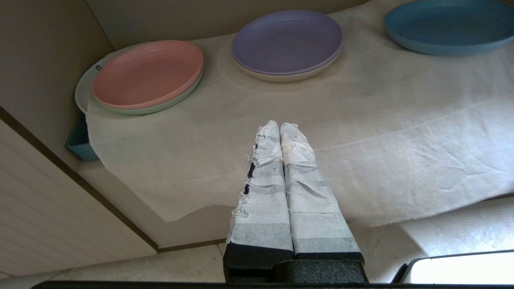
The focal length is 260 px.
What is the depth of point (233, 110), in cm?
42.0
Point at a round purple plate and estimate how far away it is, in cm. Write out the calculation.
Pixel: (288, 42)
Edges: (233, 42), (341, 42)
Span in the image = 341 - 233 = 108 px
Physical span ≈ 19.7 cm
Depth = focal length · physical span / span in the image = 260 · 19.7 / 108 = 47.4 cm
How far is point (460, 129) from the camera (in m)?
0.41
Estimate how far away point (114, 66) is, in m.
0.50
